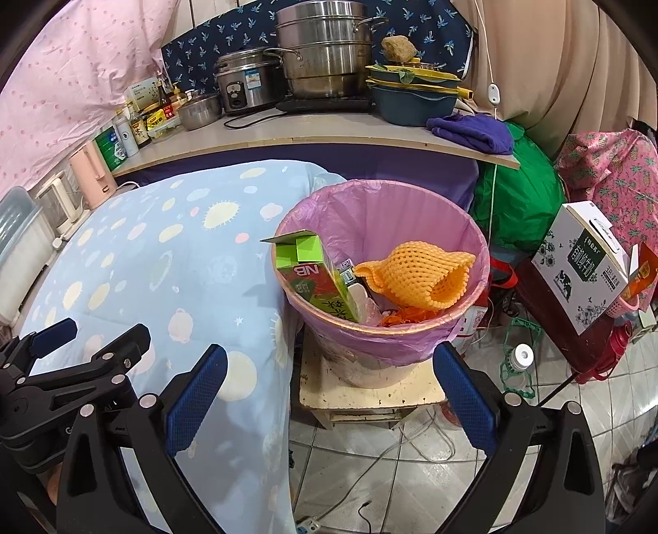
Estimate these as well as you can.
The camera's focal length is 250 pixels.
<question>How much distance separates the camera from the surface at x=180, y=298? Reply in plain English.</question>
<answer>The distance between the lens and the surface at x=180, y=298 is 26.6 centimetres.</answer>
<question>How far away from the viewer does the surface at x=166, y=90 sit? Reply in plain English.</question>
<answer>The surface at x=166, y=90 sits 79.1 centimetres from the camera.</answer>
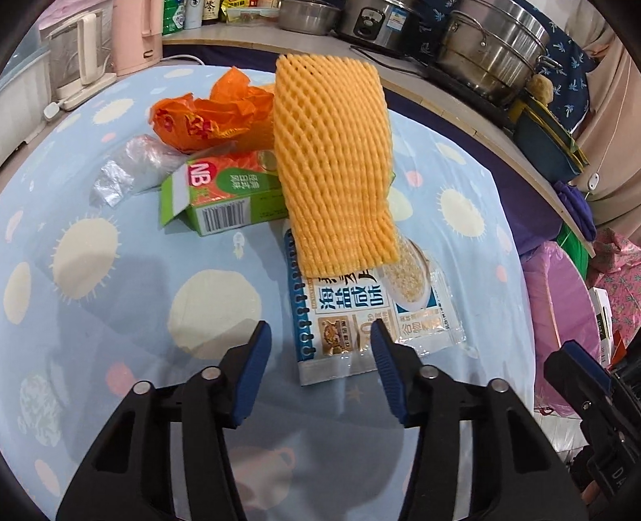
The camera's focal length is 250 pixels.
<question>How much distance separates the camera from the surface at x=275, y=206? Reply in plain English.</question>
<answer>The distance between the lens and the surface at x=275, y=206 is 15.6 centimetres.</answer>
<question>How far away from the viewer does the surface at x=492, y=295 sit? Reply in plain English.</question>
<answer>The surface at x=492, y=295 sits 19.0 centimetres from the camera.</answer>
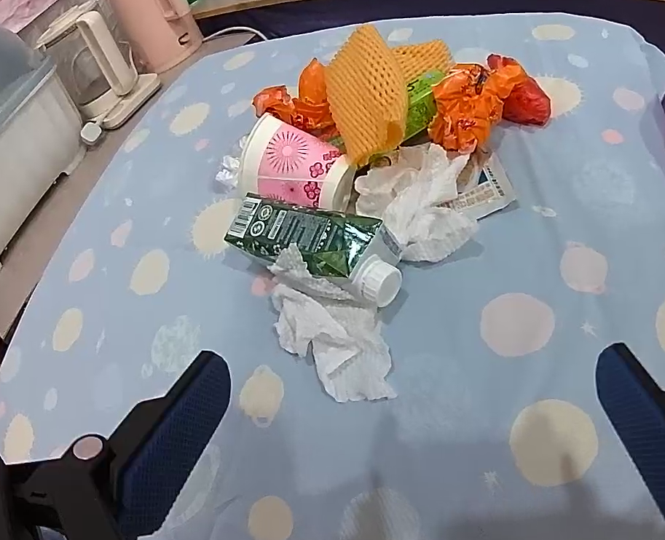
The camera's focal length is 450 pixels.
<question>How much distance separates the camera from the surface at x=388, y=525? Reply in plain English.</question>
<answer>The distance between the lens and the surface at x=388, y=525 is 23.1 centimetres.</answer>
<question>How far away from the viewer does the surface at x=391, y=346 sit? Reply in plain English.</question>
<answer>The surface at x=391, y=346 sits 29.4 centimetres from the camera.</answer>
